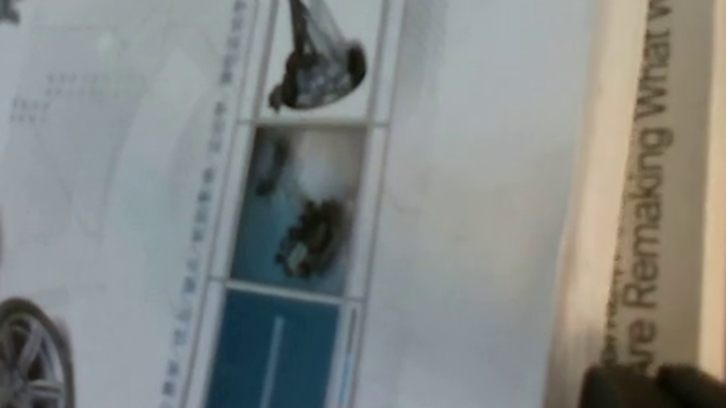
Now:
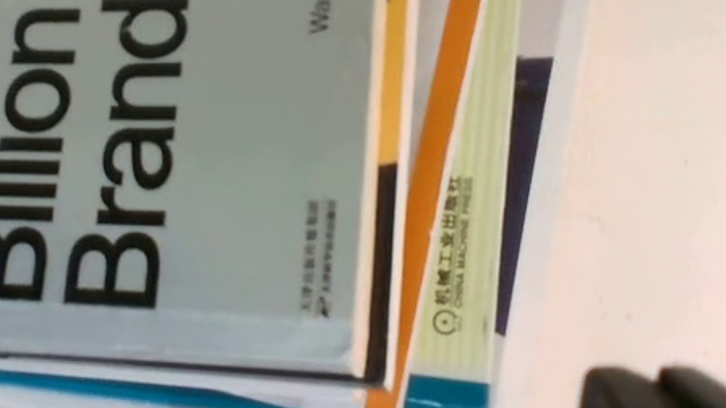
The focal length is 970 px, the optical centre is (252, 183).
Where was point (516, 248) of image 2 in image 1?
out of view
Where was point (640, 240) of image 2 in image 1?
out of view
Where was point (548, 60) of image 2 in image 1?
out of view
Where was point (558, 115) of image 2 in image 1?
out of view
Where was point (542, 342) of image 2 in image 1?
out of view
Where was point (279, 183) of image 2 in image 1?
out of view
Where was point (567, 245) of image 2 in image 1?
out of view
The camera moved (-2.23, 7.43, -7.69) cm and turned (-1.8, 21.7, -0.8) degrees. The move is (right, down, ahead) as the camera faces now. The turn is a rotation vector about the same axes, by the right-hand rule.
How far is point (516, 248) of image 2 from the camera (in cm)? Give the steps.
In image 1: out of view, so can't triangulate
Estimated depth: about 28.1 cm
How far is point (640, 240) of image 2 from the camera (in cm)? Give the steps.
In image 1: out of view, so can't triangulate
Estimated depth: about 31.4 cm
